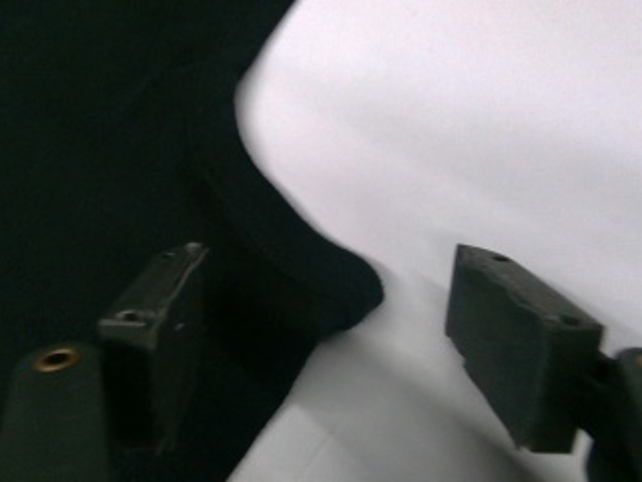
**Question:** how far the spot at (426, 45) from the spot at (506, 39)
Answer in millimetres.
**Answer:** 25mm

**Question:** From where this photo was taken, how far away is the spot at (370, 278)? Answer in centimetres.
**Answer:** 11.7cm

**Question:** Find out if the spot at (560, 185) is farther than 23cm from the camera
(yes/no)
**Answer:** no

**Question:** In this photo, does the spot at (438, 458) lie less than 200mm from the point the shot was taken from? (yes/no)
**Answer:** yes

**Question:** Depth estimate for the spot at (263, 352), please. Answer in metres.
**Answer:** 0.112m

